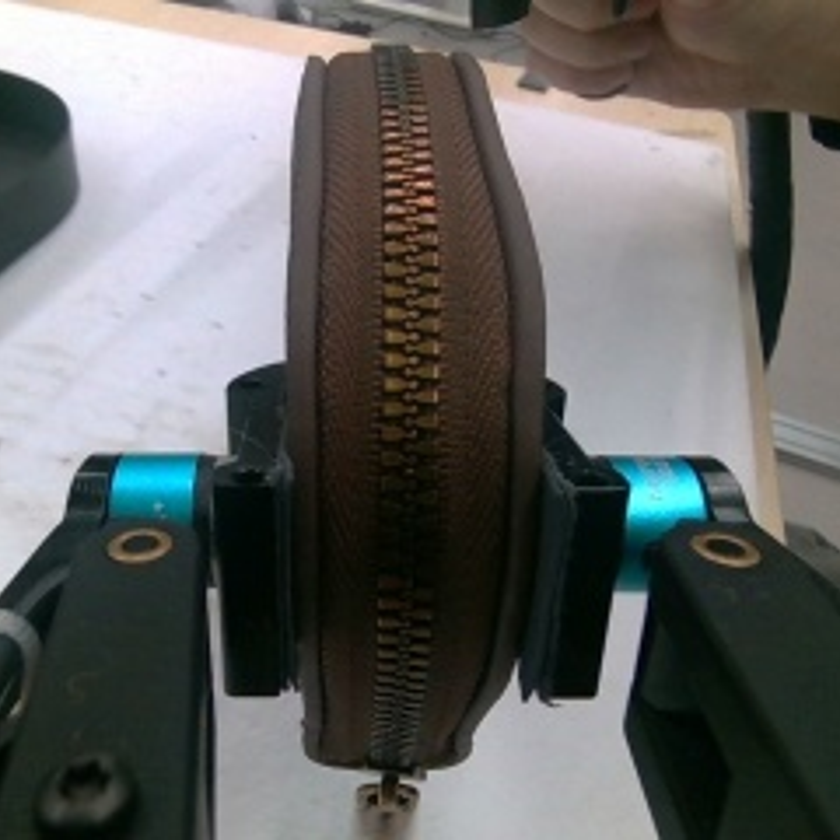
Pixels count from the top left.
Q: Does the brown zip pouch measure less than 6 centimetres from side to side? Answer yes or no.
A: Yes
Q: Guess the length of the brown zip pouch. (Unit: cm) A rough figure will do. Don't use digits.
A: Nine centimetres
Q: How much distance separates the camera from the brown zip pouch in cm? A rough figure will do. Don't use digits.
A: Seven centimetres
